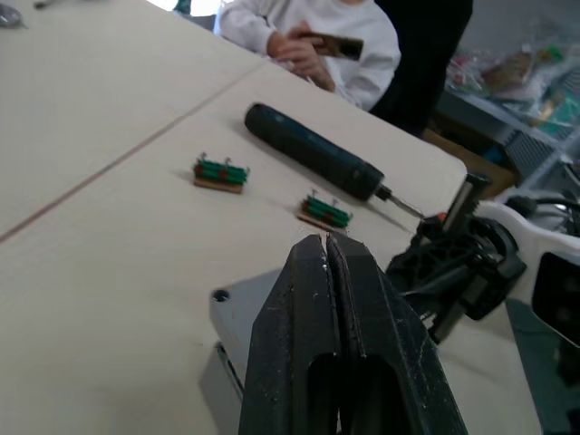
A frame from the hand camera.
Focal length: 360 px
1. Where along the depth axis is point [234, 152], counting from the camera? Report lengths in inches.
Approximately 14.1 inches.
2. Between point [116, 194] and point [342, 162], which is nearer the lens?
Point [116, 194].
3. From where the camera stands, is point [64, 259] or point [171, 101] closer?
Point [64, 259].
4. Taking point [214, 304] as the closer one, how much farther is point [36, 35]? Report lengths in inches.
Approximately 8.8 inches.
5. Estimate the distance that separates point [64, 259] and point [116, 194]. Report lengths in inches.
Approximately 2.6 inches.
